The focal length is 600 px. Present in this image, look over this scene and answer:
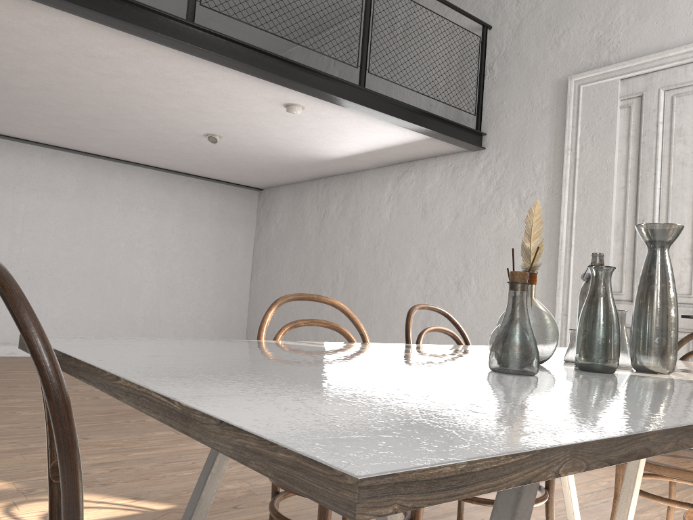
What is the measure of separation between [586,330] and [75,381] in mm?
5116

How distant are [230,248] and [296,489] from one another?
27.3 feet

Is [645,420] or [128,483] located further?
[128,483]

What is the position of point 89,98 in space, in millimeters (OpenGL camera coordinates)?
(-2184, 1417, -5104)

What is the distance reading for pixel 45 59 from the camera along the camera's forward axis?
4.29 meters

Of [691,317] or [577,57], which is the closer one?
[691,317]

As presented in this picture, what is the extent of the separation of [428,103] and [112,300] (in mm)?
4542

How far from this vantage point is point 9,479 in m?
2.68

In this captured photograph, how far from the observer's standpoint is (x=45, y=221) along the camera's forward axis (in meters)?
7.07

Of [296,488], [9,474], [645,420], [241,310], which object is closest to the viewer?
[296,488]

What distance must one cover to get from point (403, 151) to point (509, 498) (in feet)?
17.9

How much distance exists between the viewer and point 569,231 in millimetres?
4914

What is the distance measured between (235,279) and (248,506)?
627cm

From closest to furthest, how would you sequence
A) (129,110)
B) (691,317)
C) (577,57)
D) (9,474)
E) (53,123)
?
(9,474) < (691,317) < (577,57) < (129,110) < (53,123)

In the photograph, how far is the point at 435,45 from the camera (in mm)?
6337

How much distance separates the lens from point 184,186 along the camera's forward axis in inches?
322

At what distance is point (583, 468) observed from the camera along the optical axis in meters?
0.59

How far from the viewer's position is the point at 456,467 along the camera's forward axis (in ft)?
1.54

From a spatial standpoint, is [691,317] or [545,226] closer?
[691,317]

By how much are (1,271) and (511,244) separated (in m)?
4.98

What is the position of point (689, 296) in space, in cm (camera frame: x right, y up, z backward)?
(240, -22, -419)

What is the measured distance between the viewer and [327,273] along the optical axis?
24.3 feet

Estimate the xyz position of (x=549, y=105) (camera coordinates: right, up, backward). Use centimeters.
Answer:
(175, 138, -519)
